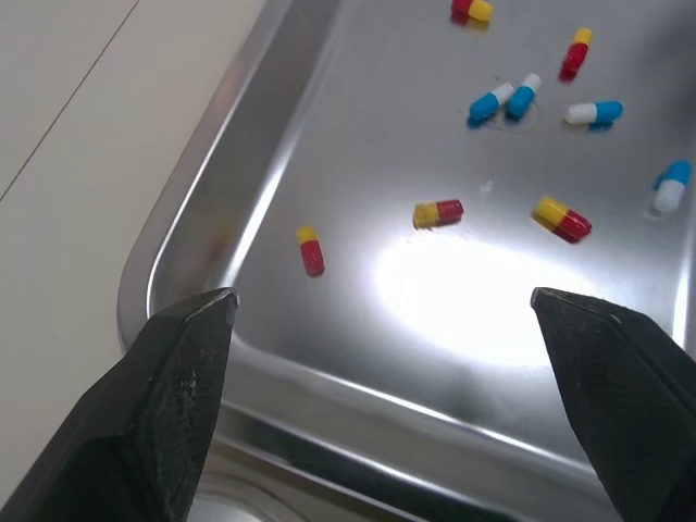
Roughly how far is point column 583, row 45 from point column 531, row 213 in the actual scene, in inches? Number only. 3.1
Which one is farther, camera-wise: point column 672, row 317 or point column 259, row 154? point column 259, row 154
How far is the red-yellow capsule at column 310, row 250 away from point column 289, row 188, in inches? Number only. 1.3
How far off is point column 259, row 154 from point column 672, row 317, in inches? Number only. 6.4
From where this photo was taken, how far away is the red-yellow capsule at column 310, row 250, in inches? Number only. 6.4
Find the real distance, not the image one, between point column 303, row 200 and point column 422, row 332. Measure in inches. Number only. 2.8
